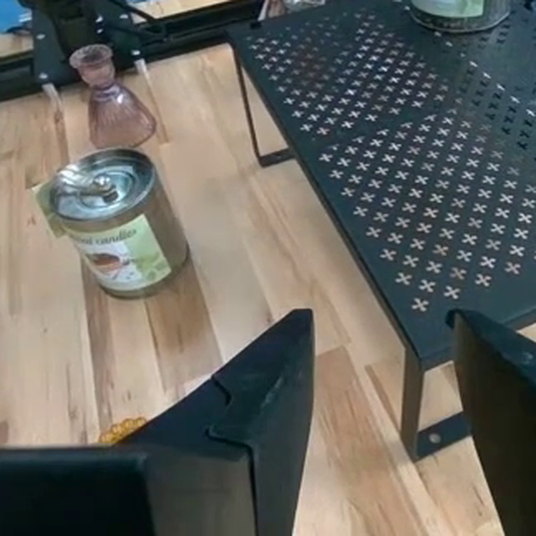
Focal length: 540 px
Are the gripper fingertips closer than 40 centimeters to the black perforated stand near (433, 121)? yes
